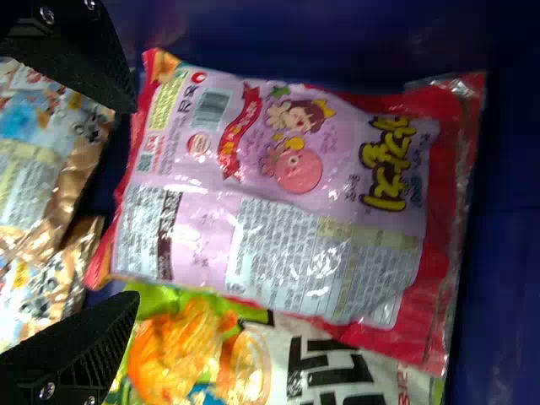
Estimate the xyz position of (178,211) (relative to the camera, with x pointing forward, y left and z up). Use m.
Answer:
(0.190, 0.055, -0.006)

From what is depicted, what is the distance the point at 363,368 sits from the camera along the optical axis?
7.50 inches

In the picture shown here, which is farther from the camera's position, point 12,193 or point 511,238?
point 12,193

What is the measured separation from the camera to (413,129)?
7.50 inches

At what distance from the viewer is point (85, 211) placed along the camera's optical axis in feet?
0.883

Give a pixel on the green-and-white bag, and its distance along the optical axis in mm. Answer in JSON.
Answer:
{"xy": [337, 367], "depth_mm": 191}

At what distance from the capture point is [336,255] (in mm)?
179

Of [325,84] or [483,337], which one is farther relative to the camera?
[325,84]

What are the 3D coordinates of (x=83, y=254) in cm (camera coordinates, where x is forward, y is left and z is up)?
(25.6, 14.8, -4.2)

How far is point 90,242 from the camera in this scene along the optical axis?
10.21 inches

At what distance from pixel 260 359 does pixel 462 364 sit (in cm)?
11.7

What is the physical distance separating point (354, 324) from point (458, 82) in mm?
158

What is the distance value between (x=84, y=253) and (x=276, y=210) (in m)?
0.169

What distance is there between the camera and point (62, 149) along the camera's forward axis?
0.816 feet

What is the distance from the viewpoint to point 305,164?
185 millimetres

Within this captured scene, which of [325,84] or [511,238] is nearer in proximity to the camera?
[511,238]

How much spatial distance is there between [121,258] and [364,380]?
6.30 inches

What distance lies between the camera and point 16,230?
232mm
